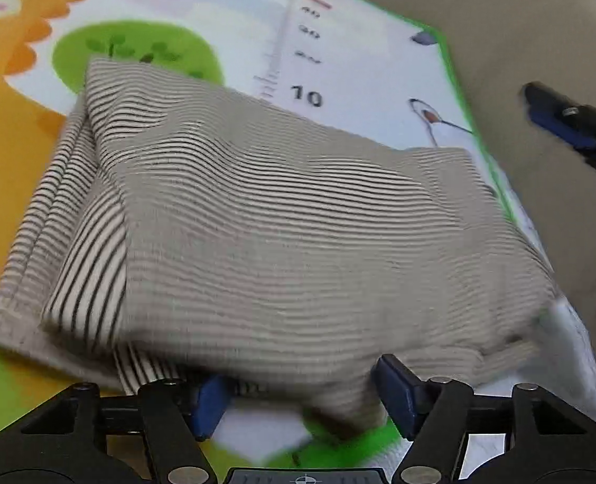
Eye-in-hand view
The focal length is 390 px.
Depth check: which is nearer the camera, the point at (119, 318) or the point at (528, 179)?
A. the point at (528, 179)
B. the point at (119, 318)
B
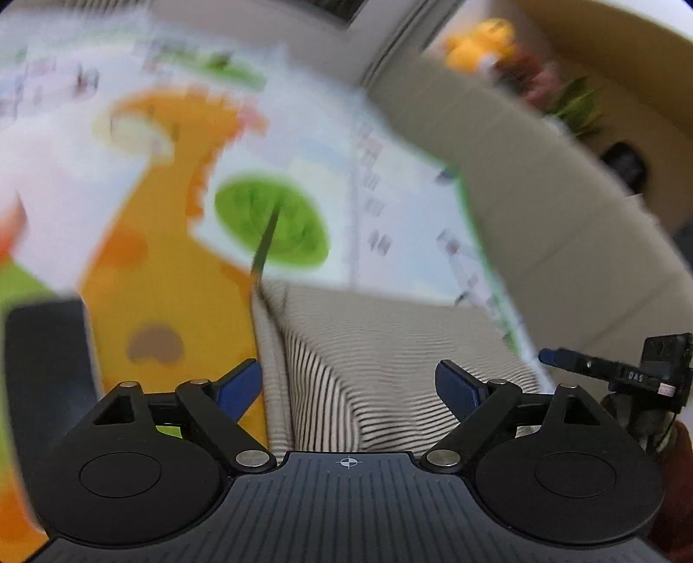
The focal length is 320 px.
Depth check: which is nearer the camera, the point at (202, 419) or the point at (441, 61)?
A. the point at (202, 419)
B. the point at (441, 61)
A
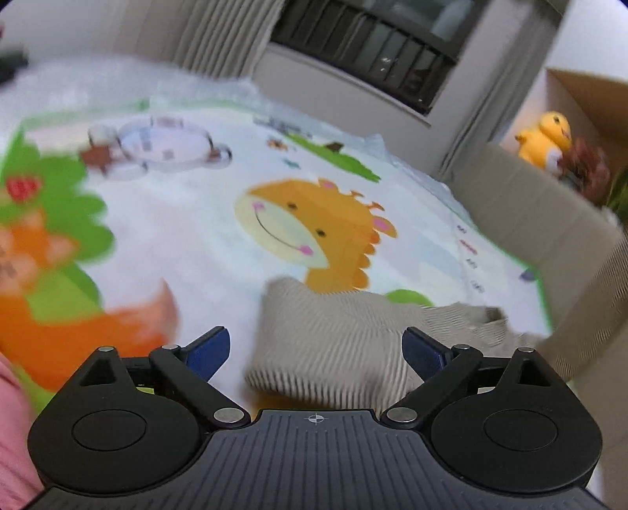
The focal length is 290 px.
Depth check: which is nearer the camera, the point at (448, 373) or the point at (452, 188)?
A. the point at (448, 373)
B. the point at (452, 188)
A
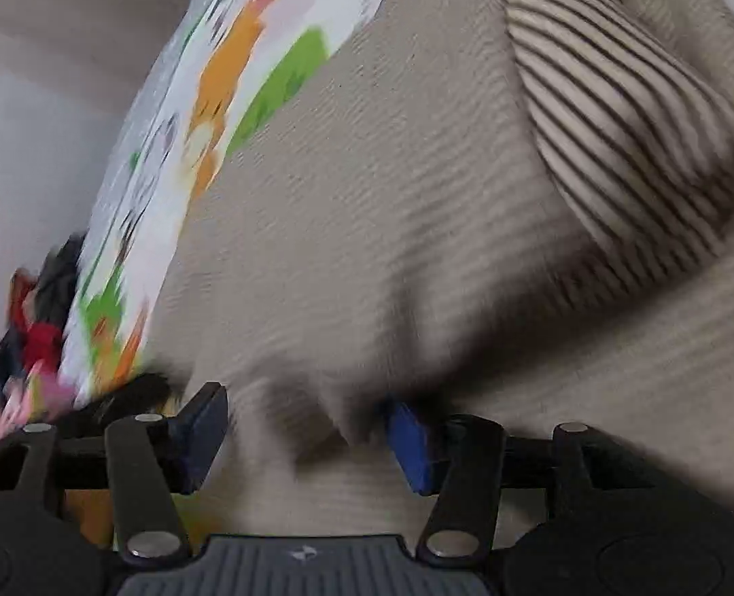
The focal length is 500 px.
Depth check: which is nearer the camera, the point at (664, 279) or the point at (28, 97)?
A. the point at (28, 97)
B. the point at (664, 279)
B
